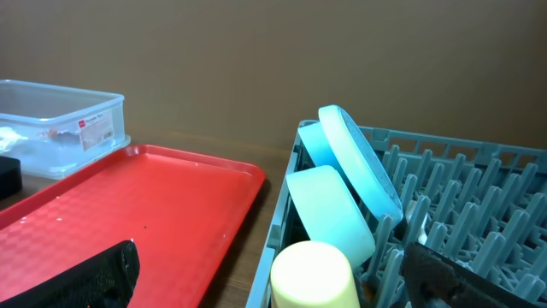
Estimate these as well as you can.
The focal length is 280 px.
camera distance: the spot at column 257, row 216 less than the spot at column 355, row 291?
No
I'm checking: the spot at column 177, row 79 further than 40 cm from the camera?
Yes
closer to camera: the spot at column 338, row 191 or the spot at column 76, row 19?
spot at column 338, row 191
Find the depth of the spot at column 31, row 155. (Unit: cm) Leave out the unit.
46.4
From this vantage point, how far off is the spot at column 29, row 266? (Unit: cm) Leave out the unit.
30.4
